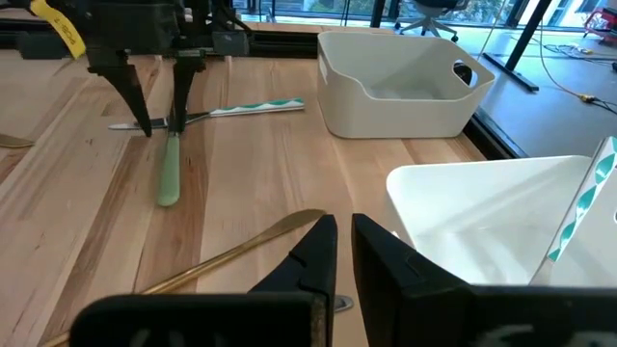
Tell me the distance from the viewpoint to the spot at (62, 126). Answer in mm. 345 mm
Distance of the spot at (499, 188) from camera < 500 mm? yes
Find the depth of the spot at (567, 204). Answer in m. 0.27 m
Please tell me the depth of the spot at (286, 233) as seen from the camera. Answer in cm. 27 cm
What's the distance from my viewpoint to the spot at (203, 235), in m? 0.26 m
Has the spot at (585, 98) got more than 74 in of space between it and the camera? yes
